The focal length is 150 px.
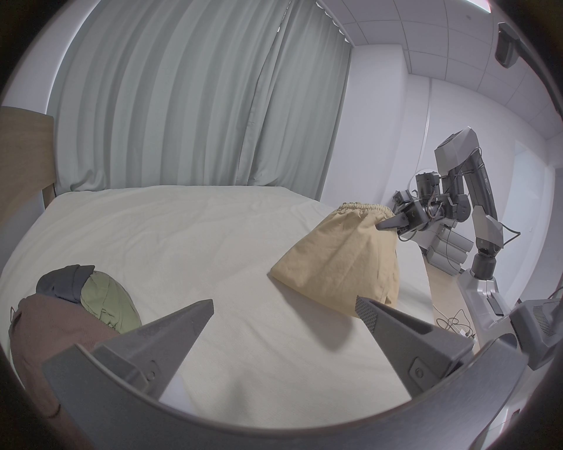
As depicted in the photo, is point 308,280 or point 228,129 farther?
point 228,129

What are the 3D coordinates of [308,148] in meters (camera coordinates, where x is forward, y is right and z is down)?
(1.688, 0.330, -0.915)

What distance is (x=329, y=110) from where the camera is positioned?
63.24 inches

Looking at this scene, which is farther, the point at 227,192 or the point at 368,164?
the point at 368,164

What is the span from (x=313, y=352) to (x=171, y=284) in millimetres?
295

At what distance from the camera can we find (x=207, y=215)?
58.8 cm

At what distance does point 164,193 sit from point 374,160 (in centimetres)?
239.0

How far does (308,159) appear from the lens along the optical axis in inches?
69.43

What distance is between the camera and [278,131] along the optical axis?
1325 millimetres

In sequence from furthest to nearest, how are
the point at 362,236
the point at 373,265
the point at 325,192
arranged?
the point at 325,192
the point at 362,236
the point at 373,265

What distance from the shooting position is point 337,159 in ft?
6.57

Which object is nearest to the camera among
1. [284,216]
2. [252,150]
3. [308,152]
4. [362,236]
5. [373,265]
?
[373,265]

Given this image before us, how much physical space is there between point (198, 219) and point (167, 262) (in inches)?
10.24

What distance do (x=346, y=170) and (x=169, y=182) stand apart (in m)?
2.11

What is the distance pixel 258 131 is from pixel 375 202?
73.60 inches

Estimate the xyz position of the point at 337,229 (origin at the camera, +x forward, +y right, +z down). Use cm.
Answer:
(31.0, 11.8, 0.9)

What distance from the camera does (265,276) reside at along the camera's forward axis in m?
0.35

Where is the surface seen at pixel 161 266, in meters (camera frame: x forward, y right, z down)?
(0.283, -0.272, 0.094)

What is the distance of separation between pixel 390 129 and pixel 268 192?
201.1 centimetres

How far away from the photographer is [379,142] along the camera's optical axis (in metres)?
1.74

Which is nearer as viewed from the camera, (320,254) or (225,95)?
(320,254)

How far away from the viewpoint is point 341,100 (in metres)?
1.66

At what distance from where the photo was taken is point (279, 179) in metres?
1.64
